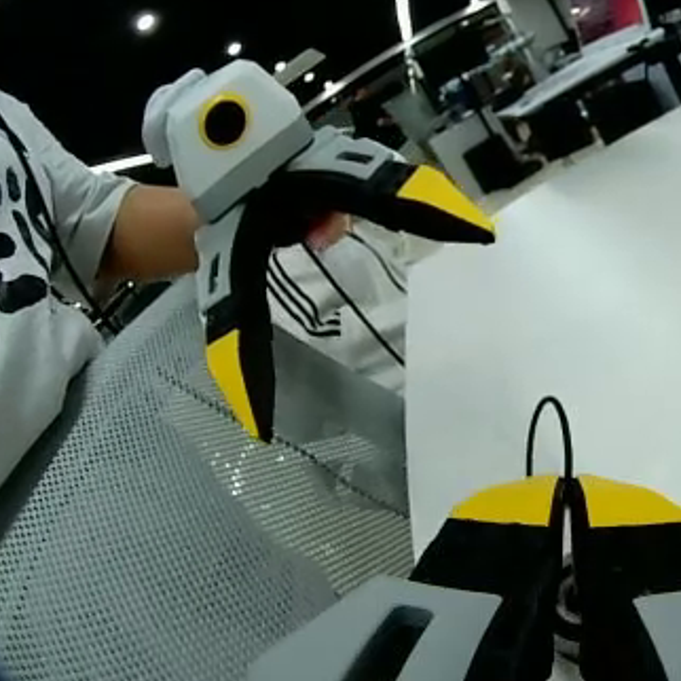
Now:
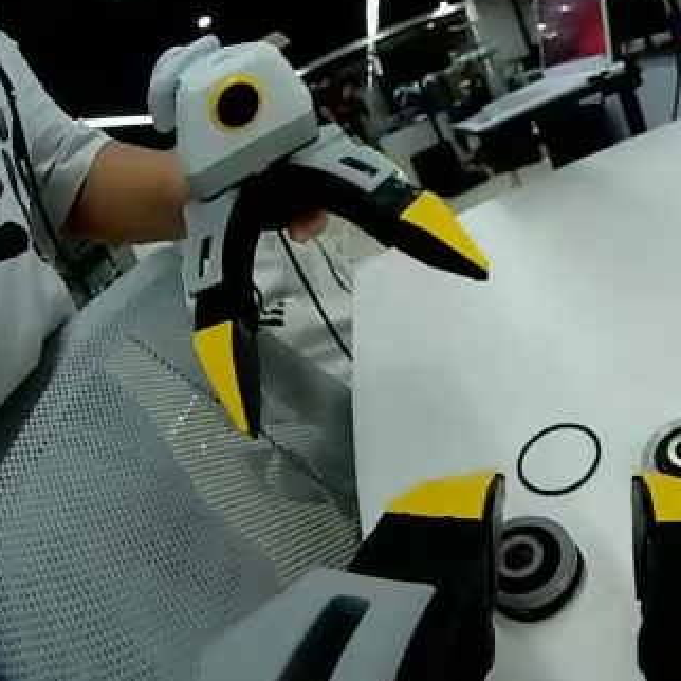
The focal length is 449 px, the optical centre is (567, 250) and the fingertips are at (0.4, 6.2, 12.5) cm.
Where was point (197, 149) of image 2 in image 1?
[194, 172]
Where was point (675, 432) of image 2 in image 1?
out of view
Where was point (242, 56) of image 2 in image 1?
[224, 76]
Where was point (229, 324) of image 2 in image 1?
[236, 334]
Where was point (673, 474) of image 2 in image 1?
out of view
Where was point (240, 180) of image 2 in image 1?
[243, 196]
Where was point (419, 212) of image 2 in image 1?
[417, 187]
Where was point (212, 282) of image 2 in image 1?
[221, 296]
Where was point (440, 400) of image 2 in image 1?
[495, 404]
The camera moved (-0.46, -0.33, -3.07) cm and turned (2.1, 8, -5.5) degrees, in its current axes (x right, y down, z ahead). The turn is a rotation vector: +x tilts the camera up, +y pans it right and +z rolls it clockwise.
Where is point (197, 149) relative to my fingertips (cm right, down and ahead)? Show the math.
Same point in image 1: (194, 172)
Lens distortion: large, but it has little effect on this depth
Without the rotation = (194, 172) rotated by (-2.1, -8, 5.5) degrees = (87, 136)
Parallax in x = 87 - 197 = -110 px
Pixels from centre = 87 - 567 = -480 px
Depth = (focal length · move right - pixels from centre · move ahead) / parallax = (449 · (-0.46) - (-480) · (-3.07)) / (-110) = (-206.54 - 1473.6) / (-110) = -1680.14 / (-110) = 15.3 cm
Right of the camera ≈ -17.3 cm
Down from the camera ≈ -4.8 cm
From the fingertips = (right, down, depth) - fingertips = (-17.3, -4.8, 15.3) - (0.4, 6.2, 12.5) = (-17.7, -11.0, 2.8) cm
Would closing now pinch that exact spot? no
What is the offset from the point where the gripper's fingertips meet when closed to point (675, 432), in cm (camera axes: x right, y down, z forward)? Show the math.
Same point in image 1: out of view, so can't triangulate
Depth by eye ≈ 17.6 cm
Right of the camera ≈ 4.6 cm
Down from the camera ≈ 7.7 cm
From the fingertips = (right, down, depth) - fingertips = (4.6, 7.7, 17.6) - (0.4, 6.2, 12.5) = (4.2, 1.5, 5.1) cm
Would closing now pinch that exact spot? no
